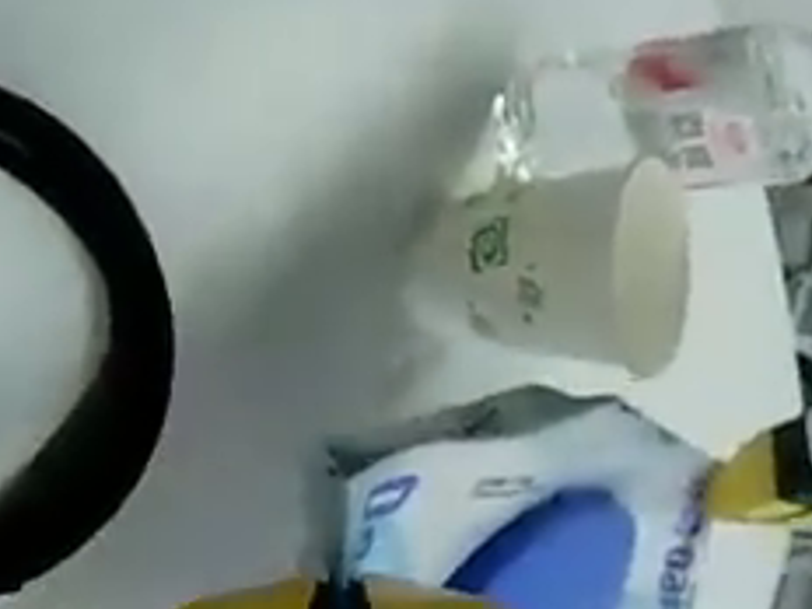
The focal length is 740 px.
1. Quick check: width of the paper cup at (551, 264)? Use a full sentence.
The paper cup at (551, 264) has a width of 54mm.
2. how far away is the paper cup at (551, 264) from the camera in this shot
Use a full sentence.
The distance between the lens and the paper cup at (551, 264) is 217mm.
